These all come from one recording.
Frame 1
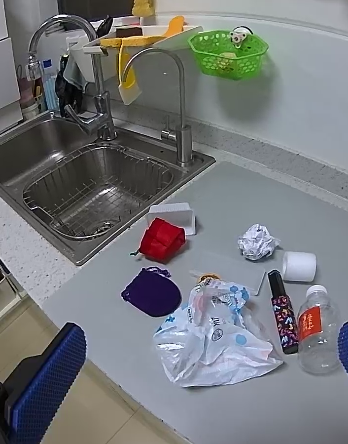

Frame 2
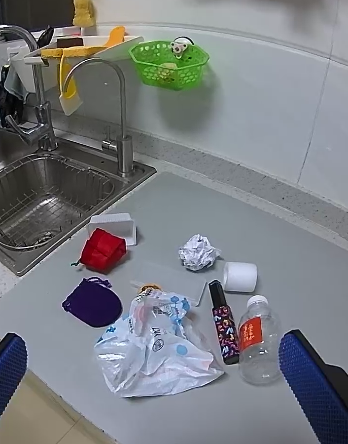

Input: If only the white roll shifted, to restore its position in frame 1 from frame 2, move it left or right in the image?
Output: Right.
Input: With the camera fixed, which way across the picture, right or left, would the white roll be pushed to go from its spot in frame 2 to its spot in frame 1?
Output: Right.
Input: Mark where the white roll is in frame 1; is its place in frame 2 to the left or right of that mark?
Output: Left.
